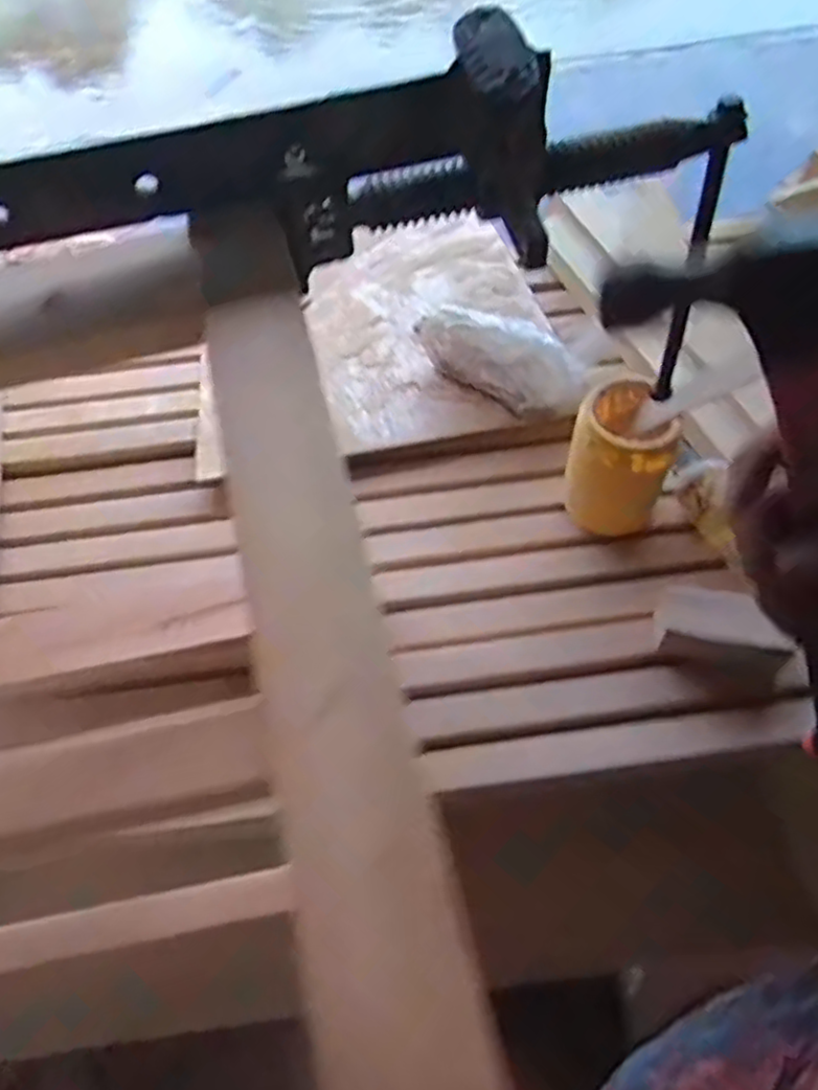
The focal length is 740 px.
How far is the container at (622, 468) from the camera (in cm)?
72.9
